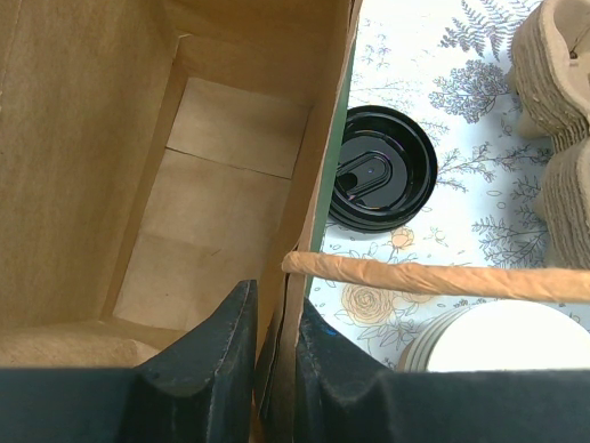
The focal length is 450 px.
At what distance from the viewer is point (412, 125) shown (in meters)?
0.34

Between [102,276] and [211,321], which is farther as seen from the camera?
[102,276]

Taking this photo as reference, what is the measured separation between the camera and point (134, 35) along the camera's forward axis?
9.12 inches

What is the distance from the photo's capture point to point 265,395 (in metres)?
0.12

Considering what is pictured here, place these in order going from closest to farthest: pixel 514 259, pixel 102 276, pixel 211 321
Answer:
pixel 211 321 < pixel 102 276 < pixel 514 259

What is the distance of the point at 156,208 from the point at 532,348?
0.790 feet

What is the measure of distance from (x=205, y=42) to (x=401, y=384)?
28.8 centimetres

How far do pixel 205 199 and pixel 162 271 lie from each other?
5.8 centimetres

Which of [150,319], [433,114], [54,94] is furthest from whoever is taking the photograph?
[433,114]

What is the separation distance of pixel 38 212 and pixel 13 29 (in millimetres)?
72

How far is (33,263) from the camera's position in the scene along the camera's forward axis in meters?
0.18

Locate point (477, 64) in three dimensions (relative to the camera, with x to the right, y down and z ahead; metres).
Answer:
(0.157, -0.135, 0.397)

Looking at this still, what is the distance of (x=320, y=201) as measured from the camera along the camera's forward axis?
0.400 feet

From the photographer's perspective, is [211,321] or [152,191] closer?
[211,321]

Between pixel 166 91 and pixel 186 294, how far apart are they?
135mm

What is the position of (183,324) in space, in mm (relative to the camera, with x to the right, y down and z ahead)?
(-76, 70, 296)

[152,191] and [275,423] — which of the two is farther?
[152,191]

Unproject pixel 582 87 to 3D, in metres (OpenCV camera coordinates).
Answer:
(0.193, -0.090, 0.311)

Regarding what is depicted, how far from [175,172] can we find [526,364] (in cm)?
24.3

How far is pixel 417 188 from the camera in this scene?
0.34m

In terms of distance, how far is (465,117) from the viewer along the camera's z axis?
0.38 metres

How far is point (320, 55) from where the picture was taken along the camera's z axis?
26.0cm

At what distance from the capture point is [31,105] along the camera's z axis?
0.539 ft
